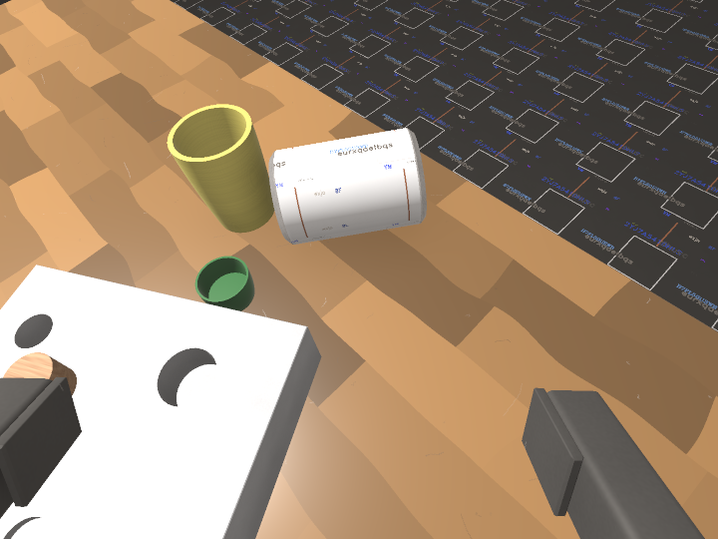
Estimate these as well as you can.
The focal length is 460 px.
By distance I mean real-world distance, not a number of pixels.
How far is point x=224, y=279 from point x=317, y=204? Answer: 10 cm
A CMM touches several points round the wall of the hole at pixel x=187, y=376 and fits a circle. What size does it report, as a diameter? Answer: 4 cm
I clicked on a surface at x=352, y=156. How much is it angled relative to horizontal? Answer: 9 degrees
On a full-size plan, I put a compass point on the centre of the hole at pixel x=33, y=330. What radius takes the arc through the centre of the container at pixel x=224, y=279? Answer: 12 cm
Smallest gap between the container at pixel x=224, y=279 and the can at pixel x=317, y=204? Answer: 4 cm
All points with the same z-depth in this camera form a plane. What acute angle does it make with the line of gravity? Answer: 55 degrees
